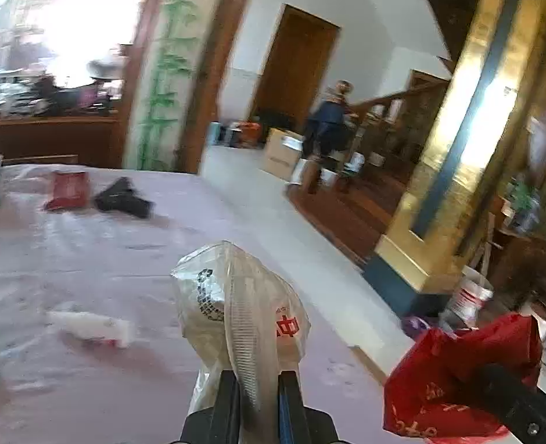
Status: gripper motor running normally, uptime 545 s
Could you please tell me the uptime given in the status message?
The uptime given is 545 s.
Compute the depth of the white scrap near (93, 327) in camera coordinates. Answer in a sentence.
The white scrap near (93, 327) has a depth from the camera of 13 inches.
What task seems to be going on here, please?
Picking up crumpled wrappers
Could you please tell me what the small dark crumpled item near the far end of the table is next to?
It is next to a small red item on the table.
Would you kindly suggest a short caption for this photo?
Gripper with crumpled wrappers indoors
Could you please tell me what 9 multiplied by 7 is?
63
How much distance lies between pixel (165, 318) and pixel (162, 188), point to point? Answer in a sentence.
The actual distance between pixel (165, 318) and pixel (162, 188) is close to 16 inches.
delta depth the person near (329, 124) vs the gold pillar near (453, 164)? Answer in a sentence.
Subtracting the depth of the gold pillar near (453, 164) from that of the person near (329, 124) gives 44 inches.
